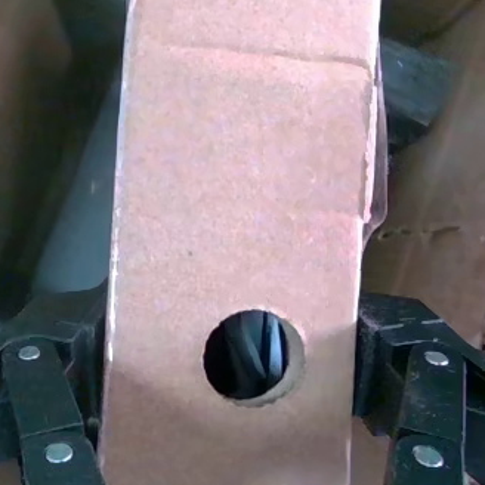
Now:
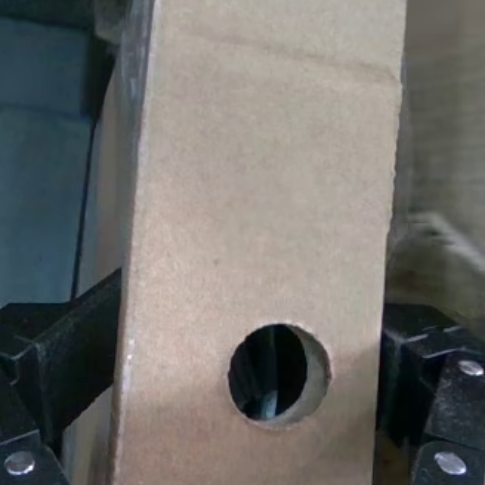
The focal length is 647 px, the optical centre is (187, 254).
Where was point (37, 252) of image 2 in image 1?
hidden
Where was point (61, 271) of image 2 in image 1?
hidden
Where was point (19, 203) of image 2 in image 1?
hidden
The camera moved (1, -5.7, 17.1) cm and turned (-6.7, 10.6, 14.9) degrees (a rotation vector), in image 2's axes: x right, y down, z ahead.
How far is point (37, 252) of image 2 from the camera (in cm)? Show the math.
Same point in image 1: hidden, so can't triangulate
Depth ~ 34.5 cm
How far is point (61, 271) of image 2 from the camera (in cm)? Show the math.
Same point in image 1: hidden, so can't triangulate
Depth ~ 34.9 cm
